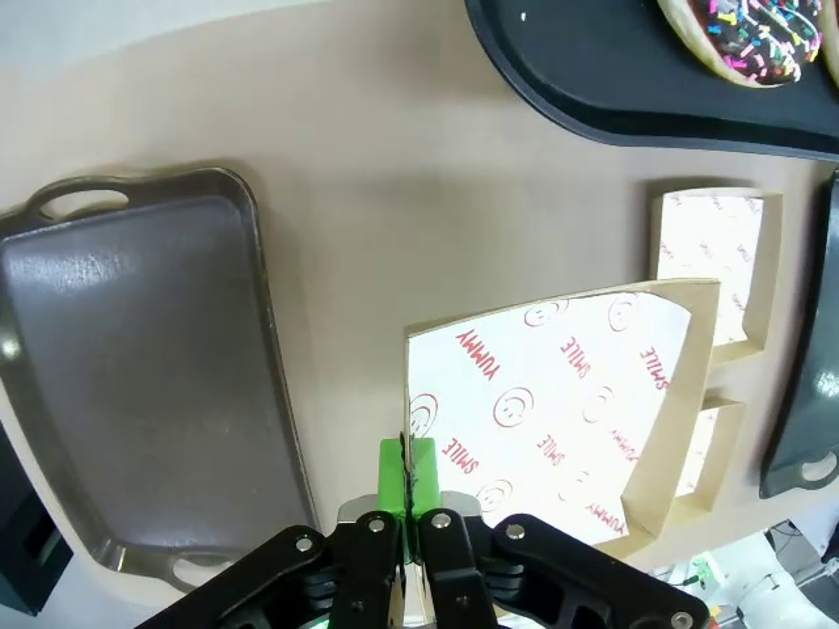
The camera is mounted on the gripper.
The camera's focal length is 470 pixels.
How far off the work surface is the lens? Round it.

~0.32 metres

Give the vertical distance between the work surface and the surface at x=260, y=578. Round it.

~0.26 metres

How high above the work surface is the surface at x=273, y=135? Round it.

~0.00 metres

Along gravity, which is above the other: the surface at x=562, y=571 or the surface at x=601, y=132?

The surface at x=562, y=571

